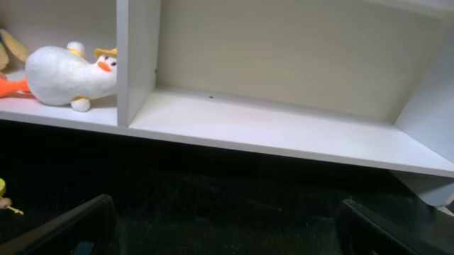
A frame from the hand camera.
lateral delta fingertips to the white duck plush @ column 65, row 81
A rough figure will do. Left: 8 inches
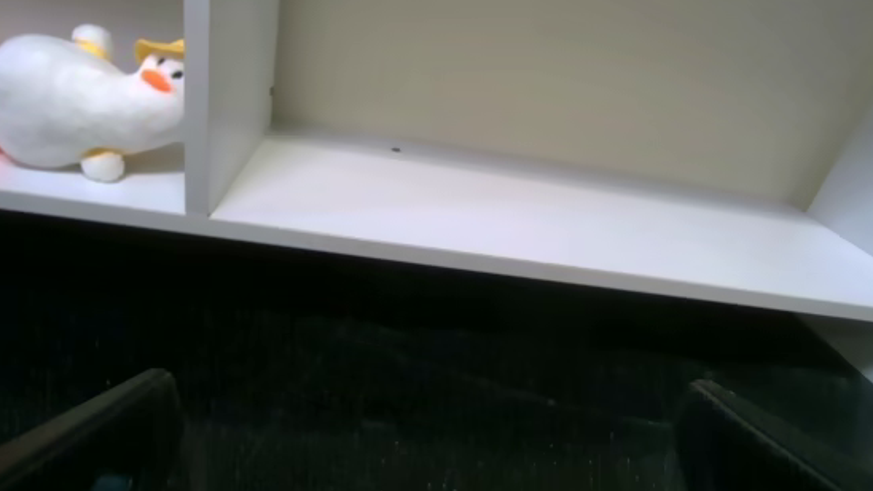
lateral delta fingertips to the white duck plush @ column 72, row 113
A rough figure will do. Left: 8 inches
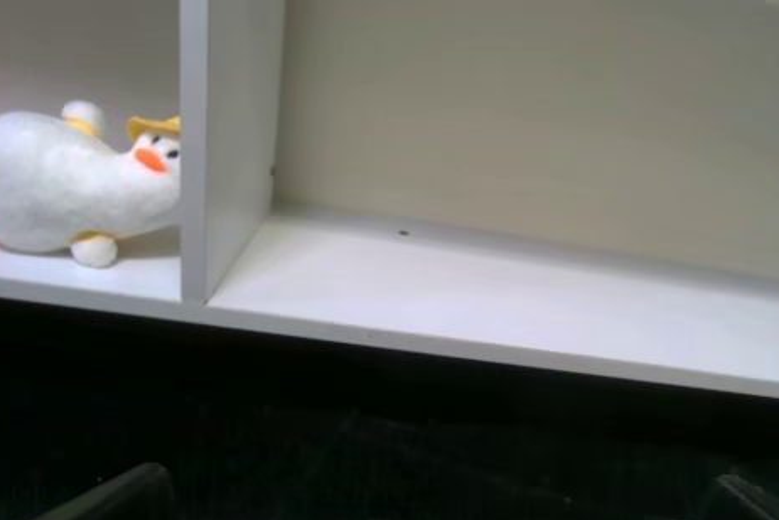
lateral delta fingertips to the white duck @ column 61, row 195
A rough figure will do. Left: 8 inches
